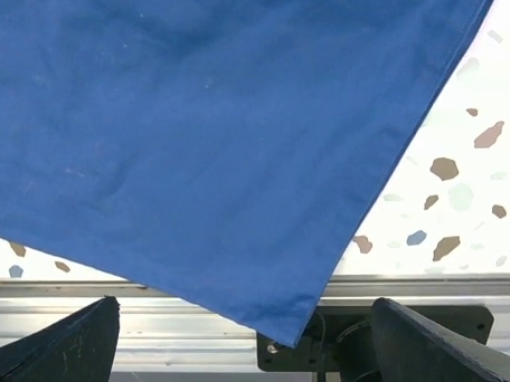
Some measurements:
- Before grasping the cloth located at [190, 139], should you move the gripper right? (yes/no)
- no
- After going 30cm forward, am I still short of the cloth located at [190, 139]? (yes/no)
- no
